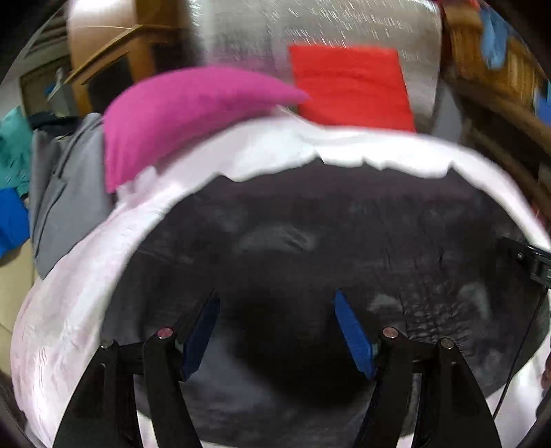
- depth difference (point (348, 176) farther than point (126, 311)): 16.9 cm
- closer one (point (312, 222), point (203, 131)): Point (312, 222)
- point (357, 234) camera distance: 19.8 cm
- point (291, 304) observed depth: 15.1 cm
- depth to point (259, 286): 16.5 cm
